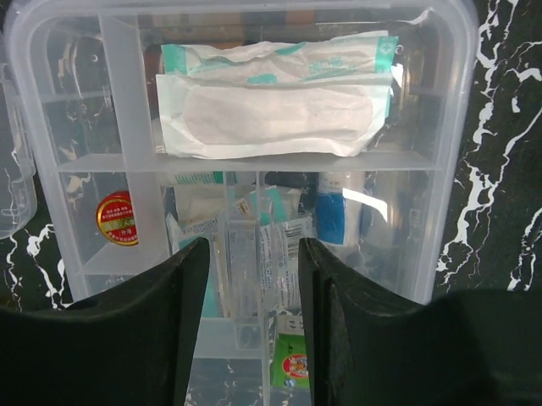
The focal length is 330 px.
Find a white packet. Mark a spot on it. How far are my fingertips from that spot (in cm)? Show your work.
Where the fingertips would meet: pixel (253, 243), depth: about 14.9 cm
White packet: pixel (213, 120), depth: about 12.8 cm
Ahead = object depth - fingertip depth = 12.8 - 14.9 = -2.1 cm
Right of the fingertips: about -1.4 cm
Down from the fingertips: about -5.0 cm
Distance = sqrt(ahead^2 + right^2 + down^2) = sqrt((-2.1)^2 + (-1.4)^2 + (-5.0)^2) = 5.6 cm
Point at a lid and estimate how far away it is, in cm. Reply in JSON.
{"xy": [18, 194], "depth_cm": 27.0}
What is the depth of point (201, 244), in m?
0.133
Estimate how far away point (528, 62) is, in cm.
22.0
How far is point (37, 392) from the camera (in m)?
0.043
